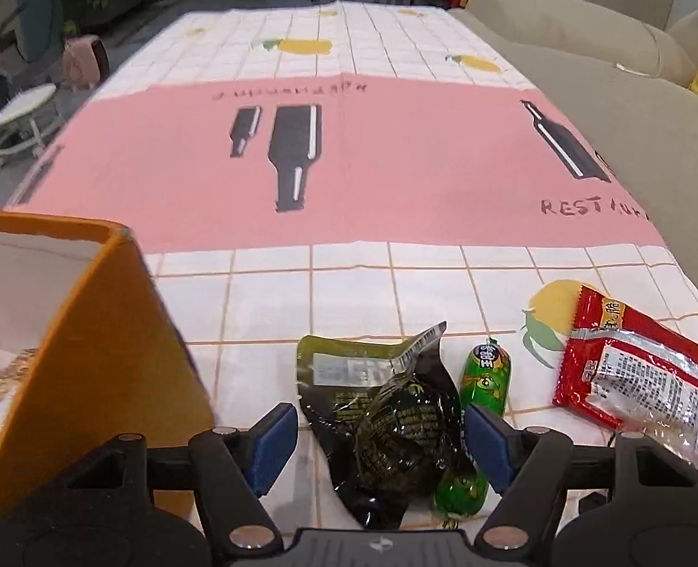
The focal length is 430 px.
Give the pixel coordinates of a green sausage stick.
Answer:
(481, 397)

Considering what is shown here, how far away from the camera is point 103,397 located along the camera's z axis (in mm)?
102

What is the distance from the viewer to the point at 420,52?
556 mm

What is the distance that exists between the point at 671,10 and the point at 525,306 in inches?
116.95

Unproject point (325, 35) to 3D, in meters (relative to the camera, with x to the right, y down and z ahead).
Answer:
(-0.043, -0.394, 0.605)

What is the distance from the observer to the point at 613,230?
29.4cm

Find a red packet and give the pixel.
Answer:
[645, 374]

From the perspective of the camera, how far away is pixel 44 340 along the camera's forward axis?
0.081 meters

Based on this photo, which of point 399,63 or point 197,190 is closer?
point 197,190

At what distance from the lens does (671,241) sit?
304mm

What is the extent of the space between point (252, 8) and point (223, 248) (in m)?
2.985

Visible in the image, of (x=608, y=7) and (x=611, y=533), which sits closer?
(x=611, y=533)

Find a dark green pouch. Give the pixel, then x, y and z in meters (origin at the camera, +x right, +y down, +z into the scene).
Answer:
[396,432], at (0.017, 0.055, 0.153)

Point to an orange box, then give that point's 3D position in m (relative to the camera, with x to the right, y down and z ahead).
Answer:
(106, 351), at (-0.066, 0.017, 0.103)

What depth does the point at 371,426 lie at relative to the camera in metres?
0.155

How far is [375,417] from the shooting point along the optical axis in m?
0.156

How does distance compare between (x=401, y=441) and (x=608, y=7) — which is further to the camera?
(x=608, y=7)

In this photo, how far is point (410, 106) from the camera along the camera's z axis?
1.379ft

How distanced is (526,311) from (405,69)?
39.1cm

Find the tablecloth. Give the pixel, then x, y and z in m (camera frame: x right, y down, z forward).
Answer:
(413, 281), at (0.039, -0.001, 0.257)

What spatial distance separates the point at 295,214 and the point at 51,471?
0.240m

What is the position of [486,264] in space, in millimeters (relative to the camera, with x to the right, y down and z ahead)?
(88, -12, 268)
